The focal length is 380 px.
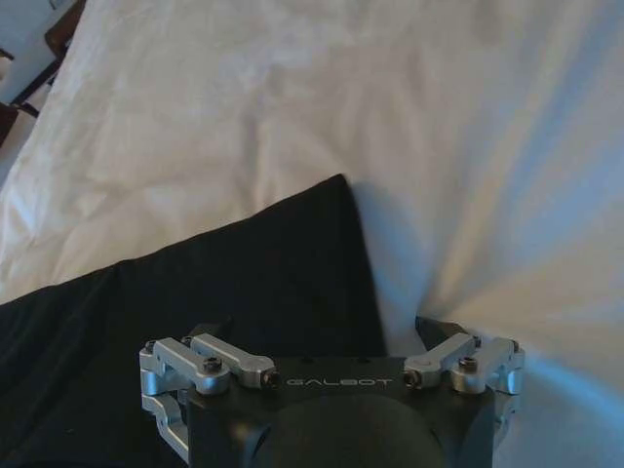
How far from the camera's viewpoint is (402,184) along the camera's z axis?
0.727 ft

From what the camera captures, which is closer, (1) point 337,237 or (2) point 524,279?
(2) point 524,279

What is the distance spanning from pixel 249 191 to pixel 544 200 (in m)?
0.21

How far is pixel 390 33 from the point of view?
0.30m

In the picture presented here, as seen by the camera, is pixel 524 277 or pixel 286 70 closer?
pixel 524 277

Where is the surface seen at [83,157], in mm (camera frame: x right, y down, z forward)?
(-313, -113, 529)

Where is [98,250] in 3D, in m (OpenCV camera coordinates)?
(-0.222, 0.013, 0.403)

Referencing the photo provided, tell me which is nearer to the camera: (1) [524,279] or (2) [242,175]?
(1) [524,279]

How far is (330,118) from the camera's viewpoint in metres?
0.29

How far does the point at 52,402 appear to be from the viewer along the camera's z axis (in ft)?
0.98

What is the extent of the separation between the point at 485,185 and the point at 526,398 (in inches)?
3.88

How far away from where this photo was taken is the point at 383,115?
250 millimetres

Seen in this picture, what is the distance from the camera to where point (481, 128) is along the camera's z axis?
0.662 feet

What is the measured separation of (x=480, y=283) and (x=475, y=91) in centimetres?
10.9

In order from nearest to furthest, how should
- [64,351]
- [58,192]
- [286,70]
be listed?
[64,351]
[286,70]
[58,192]

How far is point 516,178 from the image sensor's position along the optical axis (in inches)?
7.20

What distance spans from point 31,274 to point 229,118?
32.3cm

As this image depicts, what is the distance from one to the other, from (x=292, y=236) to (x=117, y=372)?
6.70 inches

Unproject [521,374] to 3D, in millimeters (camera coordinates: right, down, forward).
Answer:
(82, 53, 146)

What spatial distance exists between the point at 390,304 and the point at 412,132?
104 mm

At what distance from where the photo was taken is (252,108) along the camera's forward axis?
0.36 meters

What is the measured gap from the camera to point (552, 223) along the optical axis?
0.17 metres

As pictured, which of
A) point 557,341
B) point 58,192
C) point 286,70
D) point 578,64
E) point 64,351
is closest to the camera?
point 557,341
